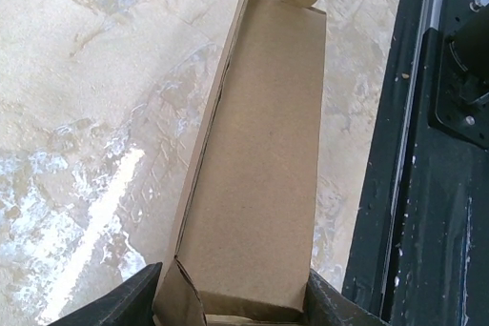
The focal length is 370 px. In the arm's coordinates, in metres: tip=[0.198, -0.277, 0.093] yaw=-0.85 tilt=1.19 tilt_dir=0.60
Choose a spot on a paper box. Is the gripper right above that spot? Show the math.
Paper box: pixel (254, 164)
Going straight down, the gripper lands at: (230, 275)
Offset right in the picture ≈ 0.004 m
Offset up in the picture ≈ 0.041 m
Picture right, in the arm's axes = (cos(yaw), sin(yaw)) = (cos(-0.85), sin(-0.85)) = (0.660, -0.751)
Picture up, in the arm's axes = (-sin(yaw), cos(yaw)) = (0.751, 0.660)
Move = offset right · picture right + offset up · picture up = 0.004 · (0.660, -0.751) + 0.041 · (0.751, 0.660) = (0.033, 0.024) m
Target = tip + move = (0.198, -0.277) + (0.033, 0.024) = (0.231, -0.253) m
Distance to move = √(0.033² + 0.024²) = 0.041 m
Lined up (within 0.02 m)? 0.041 ≥ 0.02, so no
